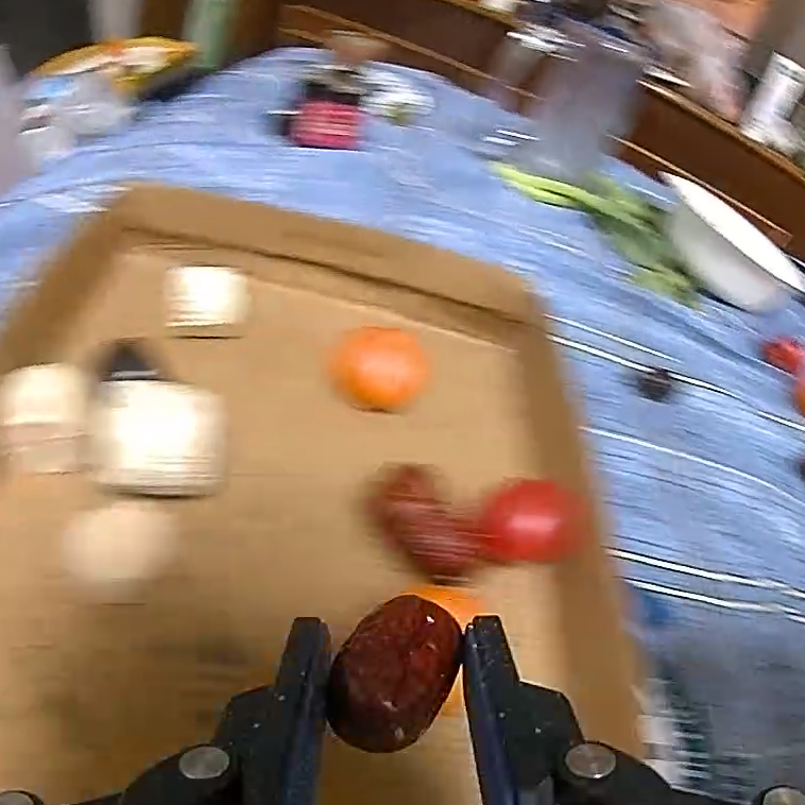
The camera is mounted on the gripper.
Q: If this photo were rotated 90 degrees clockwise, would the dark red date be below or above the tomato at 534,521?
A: above
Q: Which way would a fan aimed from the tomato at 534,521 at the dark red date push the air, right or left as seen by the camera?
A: left
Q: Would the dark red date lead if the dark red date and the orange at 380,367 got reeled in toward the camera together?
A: yes
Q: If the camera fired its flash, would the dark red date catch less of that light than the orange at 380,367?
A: no
